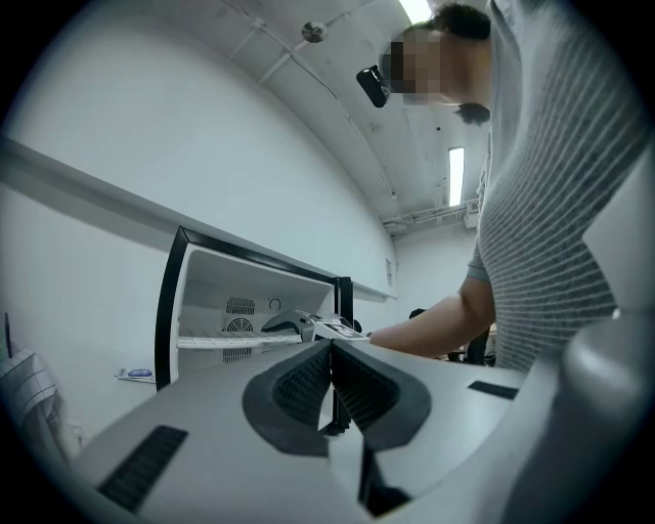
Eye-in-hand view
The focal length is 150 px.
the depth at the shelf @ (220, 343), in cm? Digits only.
25.3

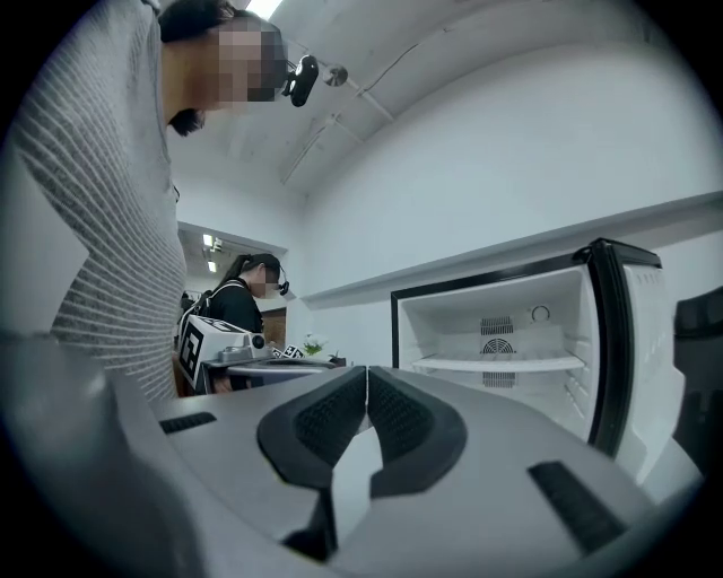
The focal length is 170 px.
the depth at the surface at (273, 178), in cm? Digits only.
227.1

